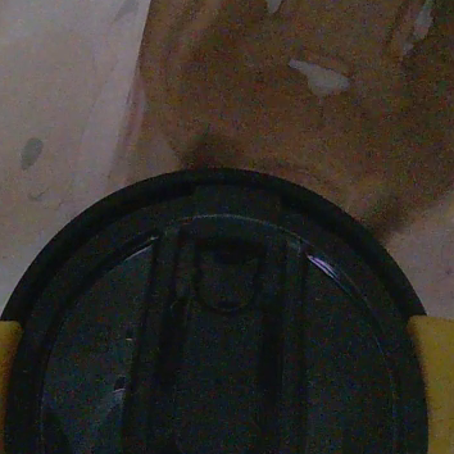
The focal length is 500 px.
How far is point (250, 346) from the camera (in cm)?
8.1
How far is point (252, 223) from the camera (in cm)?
9.0
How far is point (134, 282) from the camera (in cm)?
9.0
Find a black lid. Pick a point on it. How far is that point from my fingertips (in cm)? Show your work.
Where the fingertips would meet: at (215, 342), depth ≈ 9.3 cm
Black lid: at (212, 316), depth ≈ 8.2 cm
Ahead = object depth − fingertip depth = 8.2 − 9.3 = -1.1 cm
Right of the fingertips ≈ -0.1 cm
Down from the fingertips ≈ -0.9 cm
Distance = √(ahead² + right² + down²) = √((-1.1)² + (-0.1)² + (-0.9)²) = 1.4 cm
